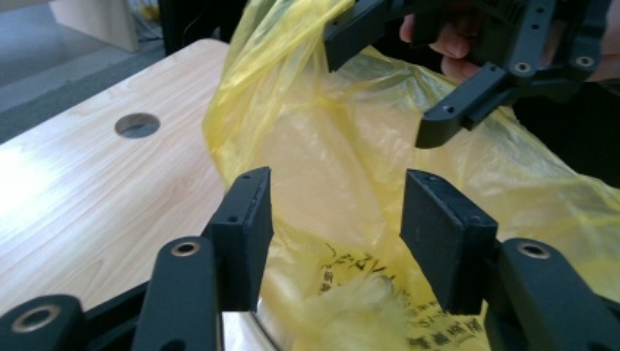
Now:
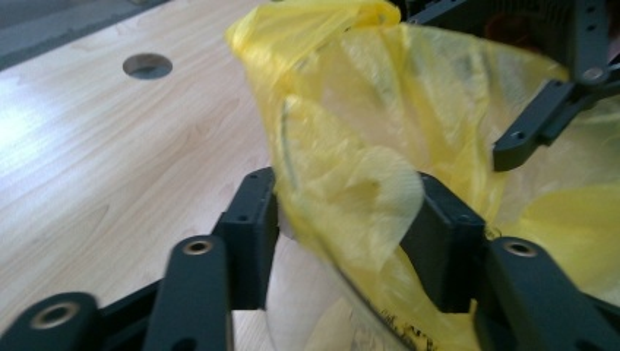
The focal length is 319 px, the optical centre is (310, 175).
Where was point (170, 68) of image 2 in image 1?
[158, 124]
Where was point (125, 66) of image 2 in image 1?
[117, 127]
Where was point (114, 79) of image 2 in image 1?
[107, 140]
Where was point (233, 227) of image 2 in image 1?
on the gripper
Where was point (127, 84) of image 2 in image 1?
[119, 143]
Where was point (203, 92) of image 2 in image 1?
[189, 146]
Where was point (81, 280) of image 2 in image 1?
hidden
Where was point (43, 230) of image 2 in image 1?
[43, 288]
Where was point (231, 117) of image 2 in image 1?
[214, 167]
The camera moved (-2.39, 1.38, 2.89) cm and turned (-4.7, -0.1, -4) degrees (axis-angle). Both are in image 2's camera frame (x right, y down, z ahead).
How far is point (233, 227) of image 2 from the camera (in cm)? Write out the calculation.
In image 1: it moves with the camera, so can't triangulate
Depth ≈ 7.4 cm
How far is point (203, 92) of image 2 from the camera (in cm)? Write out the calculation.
In image 1: (189, 146)
Lens distortion: small
Corrected for the turn = (189, 146) rotated by (4.7, 0.1, 4) degrees = (191, 111)
Shift in y = 111 - 92 = 19 px
Pixels from centre = 111 - 175 = -64 px
Depth = (focal length × move down - pixels from centre × move ahead) / shift = (319 × 1.38 - (-64) × 2.89) / 19 = (440.22 - (-184.96)) / 19 = 625.18 / 19 = 32.9 cm
